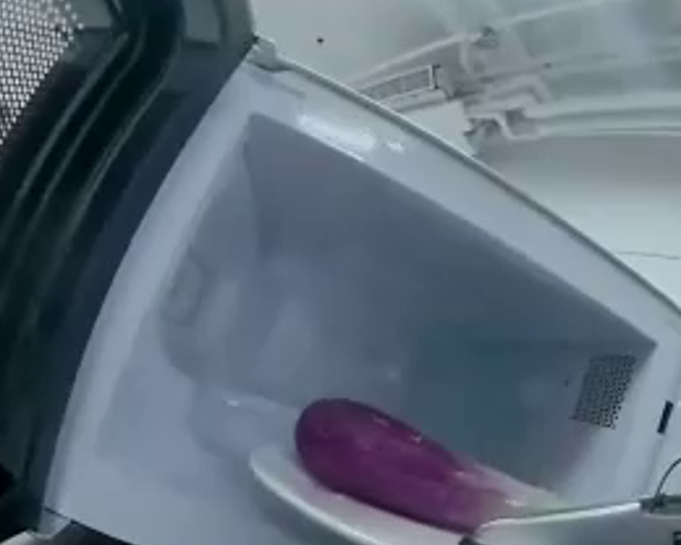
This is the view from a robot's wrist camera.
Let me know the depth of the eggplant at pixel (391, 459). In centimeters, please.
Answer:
16.9 centimeters
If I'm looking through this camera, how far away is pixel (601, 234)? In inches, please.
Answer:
80.9 inches
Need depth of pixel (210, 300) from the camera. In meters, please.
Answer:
0.377 meters
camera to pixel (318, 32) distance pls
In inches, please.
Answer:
133.8 inches
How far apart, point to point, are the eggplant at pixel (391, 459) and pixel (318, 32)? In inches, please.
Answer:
153.4 inches
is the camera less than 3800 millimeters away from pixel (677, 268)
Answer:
yes
